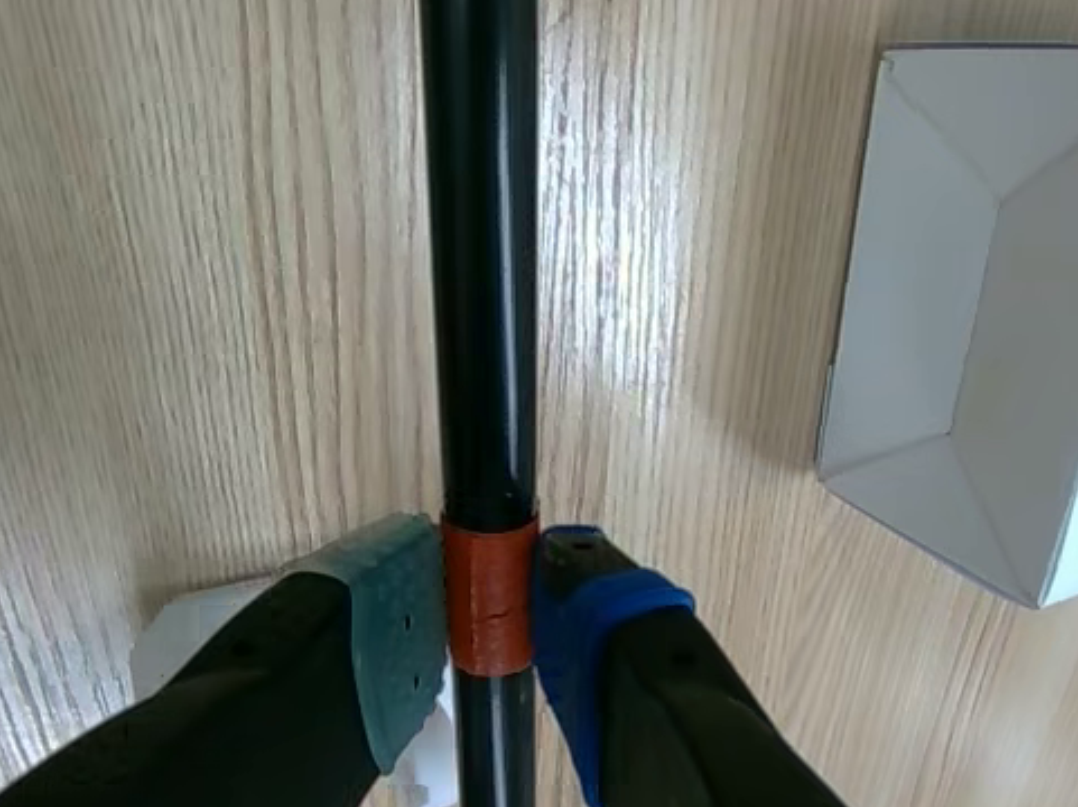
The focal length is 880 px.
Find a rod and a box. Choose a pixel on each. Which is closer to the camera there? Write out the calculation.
Rod: pixel (485, 332), depth ≈ 9.2 cm
Box: pixel (1029, 310), depth ≈ 18.3 cm
Comparison: 9.2 < 18.3
Closer to the camera: rod
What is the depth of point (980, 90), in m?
0.181
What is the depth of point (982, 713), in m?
0.372
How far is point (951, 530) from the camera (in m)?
0.214
